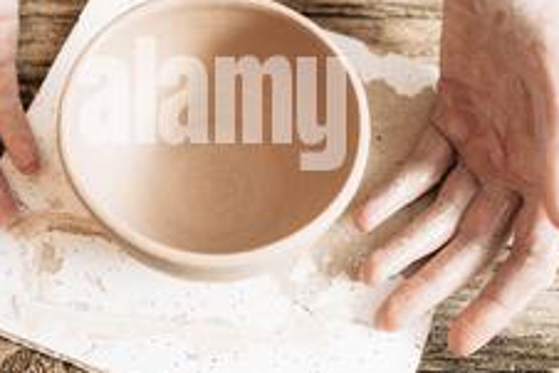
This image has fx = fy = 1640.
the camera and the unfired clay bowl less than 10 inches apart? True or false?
false
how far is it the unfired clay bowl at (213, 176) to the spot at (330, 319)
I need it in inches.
3.1
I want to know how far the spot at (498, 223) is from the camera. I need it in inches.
26.8
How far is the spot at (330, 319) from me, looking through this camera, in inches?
26.8
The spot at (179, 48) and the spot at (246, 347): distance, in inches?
5.0
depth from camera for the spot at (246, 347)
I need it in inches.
26.6
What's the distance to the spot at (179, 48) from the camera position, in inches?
26.9
